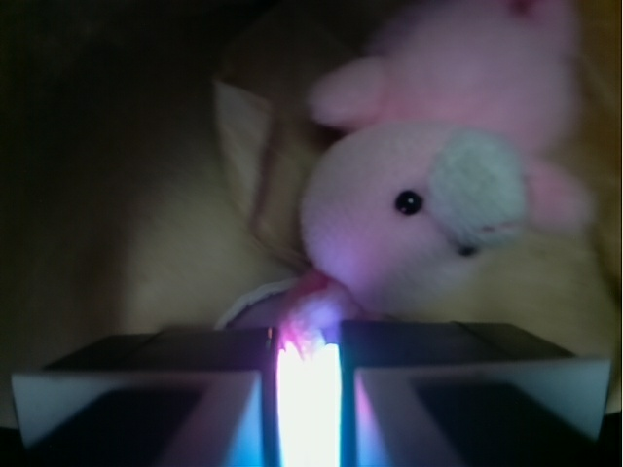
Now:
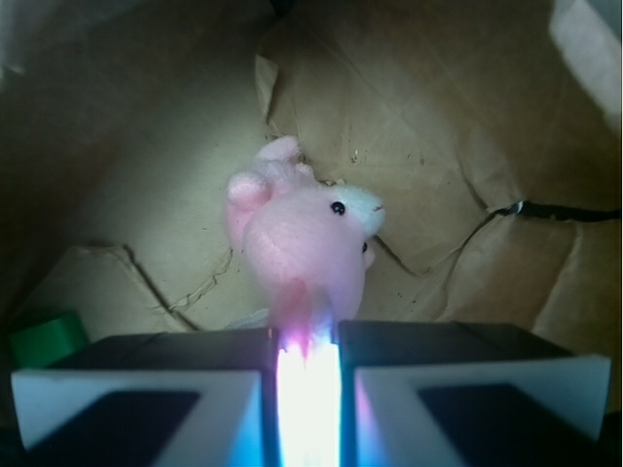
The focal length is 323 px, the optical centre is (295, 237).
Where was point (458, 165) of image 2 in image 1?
[586, 246]
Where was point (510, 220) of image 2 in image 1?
out of view
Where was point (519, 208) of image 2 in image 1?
out of view
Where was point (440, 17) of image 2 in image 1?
out of view
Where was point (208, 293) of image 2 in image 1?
out of view
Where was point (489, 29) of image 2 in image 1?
out of view
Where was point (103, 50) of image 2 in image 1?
out of view
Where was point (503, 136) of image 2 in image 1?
out of view
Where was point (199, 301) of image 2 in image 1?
out of view
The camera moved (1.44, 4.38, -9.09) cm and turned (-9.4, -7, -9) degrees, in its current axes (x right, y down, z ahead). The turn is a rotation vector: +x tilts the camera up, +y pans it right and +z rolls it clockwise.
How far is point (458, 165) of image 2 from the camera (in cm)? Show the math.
In image 1: (586, 246)
Lens distortion: too large to triangulate
Depth ~ 17.6 cm
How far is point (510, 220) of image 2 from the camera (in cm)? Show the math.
In image 1: out of view, so can't triangulate
Depth ~ 15.9 cm
